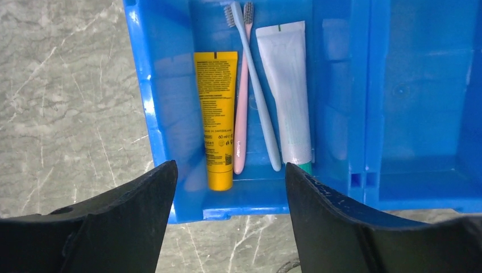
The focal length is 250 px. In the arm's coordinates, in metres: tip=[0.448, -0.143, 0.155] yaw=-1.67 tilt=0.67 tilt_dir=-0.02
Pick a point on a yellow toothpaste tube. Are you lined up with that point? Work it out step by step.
Yellow toothpaste tube: at (216, 114)
Going straight down, the gripper lands at: (242, 129)
Error right in the image ~ -0.027 m
Error up in the image ~ 0.017 m
Image right, in the arm's axes = (cos(yaw), sin(yaw)) = (cos(-1.67), sin(-1.67)) = (-0.099, -0.995)
Image up, in the arm's axes = (-sin(yaw), cos(yaw)) = (0.995, -0.099)
Move = error right * image right + error up * image up = -0.027 * (-0.099, -0.995) + 0.017 * (0.995, -0.099) = (0.020, 0.025) m
New position = tip + move = (0.448, -0.143) + (0.020, 0.025) = (0.468, -0.118) m
Distance to move = sqrt(0.020**2 + 0.025**2) = 0.032 m
Lined up (within 0.02 m)? 0.032 >= 0.02, so no
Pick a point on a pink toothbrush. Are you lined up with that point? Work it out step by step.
Pink toothbrush: at (241, 122)
Going straight down, the gripper lands at: (242, 129)
Error right in the image ~ -0.001 m
Error up in the image ~ 0.007 m
Image right, in the arm's axes = (cos(yaw), sin(yaw)) = (cos(-1.67), sin(-1.67)) = (-0.099, -0.995)
Image up, in the arm's axes = (-sin(yaw), cos(yaw)) = (0.995, -0.099)
Move = error right * image right + error up * image up = -0.001 * (-0.099, -0.995) + 0.007 * (0.995, -0.099) = (0.007, 0.000) m
New position = tip + move = (0.448, -0.143) + (0.007, 0.000) = (0.455, -0.143) m
Distance to move = sqrt(0.007**2 + 0.000**2) = 0.007 m
Lined up (within 0.02 m)? 0.007 < 0.02, so yes
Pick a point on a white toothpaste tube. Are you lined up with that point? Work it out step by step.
White toothpaste tube: at (287, 90)
Going straight down, the gripper lands at: (242, 129)
Error right in the image ~ 0.045 m
Error up in the image ~ 0.043 m
Image right, in the arm's axes = (cos(yaw), sin(yaw)) = (cos(-1.67), sin(-1.67)) = (-0.099, -0.995)
Image up, in the arm's axes = (-sin(yaw), cos(yaw)) = (0.995, -0.099)
Move = error right * image right + error up * image up = 0.045 * (-0.099, -0.995) + 0.043 * (0.995, -0.099) = (0.038, -0.049) m
New position = tip + move = (0.448, -0.143) + (0.038, -0.049) = (0.486, -0.192) m
Distance to move = sqrt(0.038**2 + (-0.049)**2) = 0.062 m
Lined up (within 0.02 m)? 0.062 >= 0.02, so no
